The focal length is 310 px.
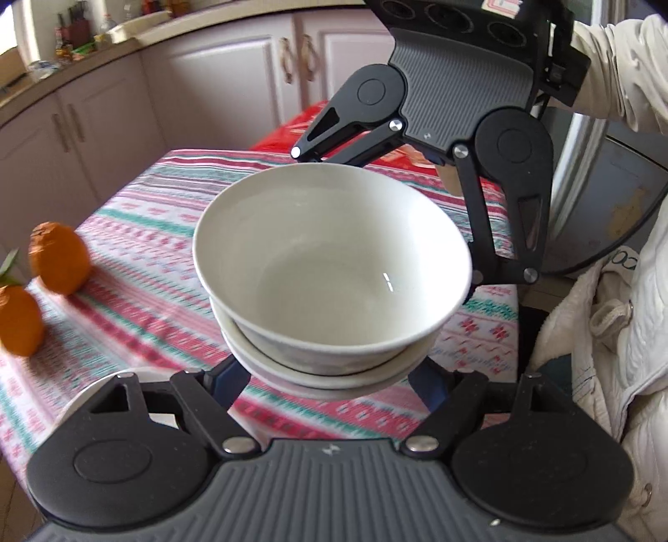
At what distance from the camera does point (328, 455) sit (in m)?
0.06

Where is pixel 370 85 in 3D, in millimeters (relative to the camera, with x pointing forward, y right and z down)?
(156, 23, -114)

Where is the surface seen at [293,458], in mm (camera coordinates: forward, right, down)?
(54, -7, 35)

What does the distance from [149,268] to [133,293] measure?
37mm

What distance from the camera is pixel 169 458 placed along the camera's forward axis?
0.05m

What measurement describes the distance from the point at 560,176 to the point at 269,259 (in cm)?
66.4

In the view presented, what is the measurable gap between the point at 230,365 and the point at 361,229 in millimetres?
96

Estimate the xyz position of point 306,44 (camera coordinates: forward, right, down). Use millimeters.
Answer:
(655, -65, -628)

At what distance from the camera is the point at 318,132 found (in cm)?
18.2

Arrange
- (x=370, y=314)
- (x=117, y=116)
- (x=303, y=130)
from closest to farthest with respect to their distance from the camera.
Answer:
(x=370, y=314), (x=303, y=130), (x=117, y=116)

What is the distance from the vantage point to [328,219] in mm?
162

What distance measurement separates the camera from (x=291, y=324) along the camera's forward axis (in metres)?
0.14

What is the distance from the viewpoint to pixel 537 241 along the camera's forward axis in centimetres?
12.0

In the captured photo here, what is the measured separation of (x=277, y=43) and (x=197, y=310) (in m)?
0.78

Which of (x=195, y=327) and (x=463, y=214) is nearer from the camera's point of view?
(x=195, y=327)

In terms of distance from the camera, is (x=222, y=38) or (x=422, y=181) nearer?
(x=422, y=181)

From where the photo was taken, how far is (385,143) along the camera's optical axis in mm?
159

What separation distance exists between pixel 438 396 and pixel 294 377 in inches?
2.16

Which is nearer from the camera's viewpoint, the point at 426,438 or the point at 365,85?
the point at 426,438

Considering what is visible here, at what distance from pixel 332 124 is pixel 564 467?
0.20 m

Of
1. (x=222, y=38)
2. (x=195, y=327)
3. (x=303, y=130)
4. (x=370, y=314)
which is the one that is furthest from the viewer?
(x=222, y=38)

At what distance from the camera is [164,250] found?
323 millimetres

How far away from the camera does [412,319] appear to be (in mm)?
136
